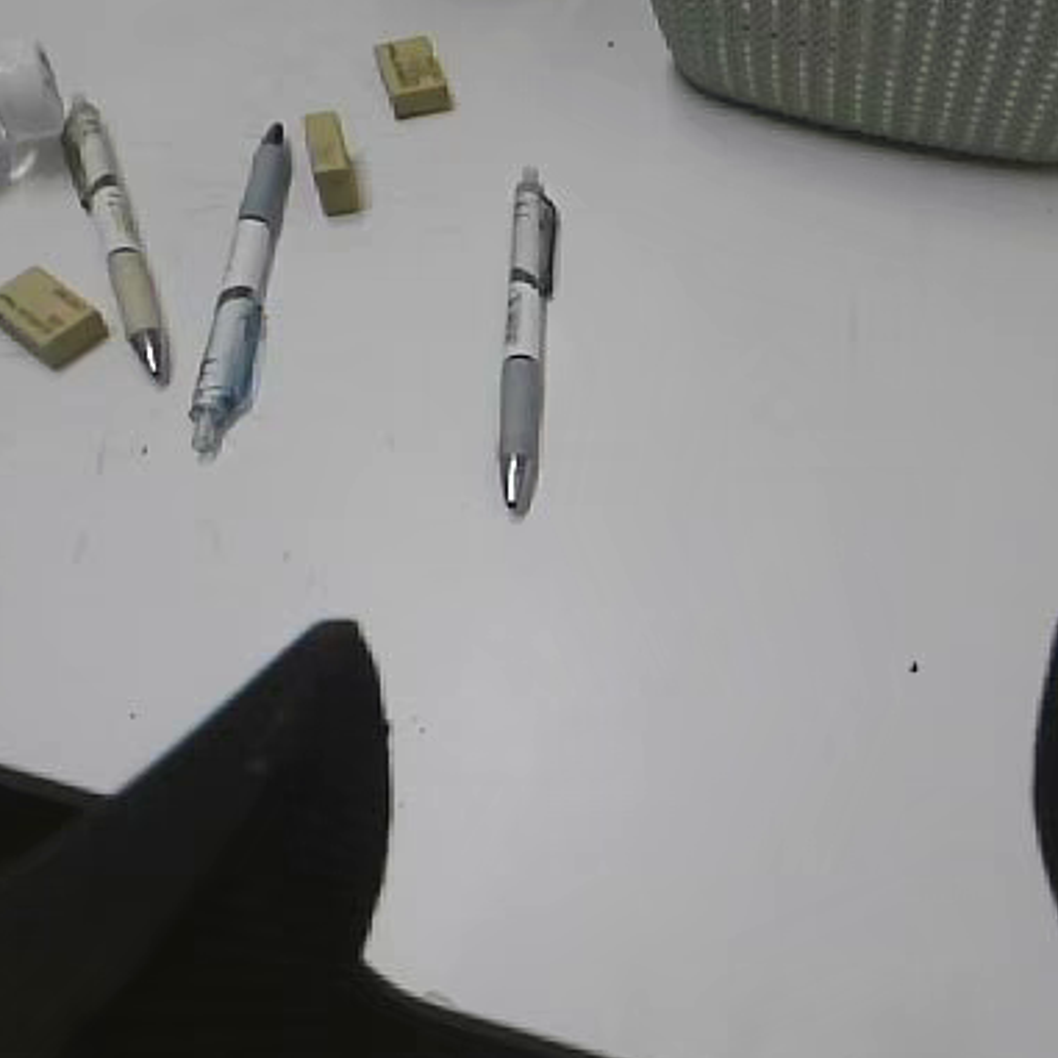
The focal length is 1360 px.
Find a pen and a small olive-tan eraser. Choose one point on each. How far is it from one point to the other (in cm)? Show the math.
Pen: pixel (231, 356), depth ≈ 43.3 cm
Small olive-tan eraser: pixel (34, 306), depth ≈ 43.4 cm
Gap in the image plane ≈ 6.4 cm
Depth gap = 43.4 − 43.3 = 0.1 cm
Straight-line distance = √(gap in the image plane² + depth gap²) = √(6.4² + 0.1²) = 6.4 cm
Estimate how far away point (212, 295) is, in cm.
45.4
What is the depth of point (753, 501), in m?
0.406
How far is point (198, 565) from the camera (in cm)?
38.9
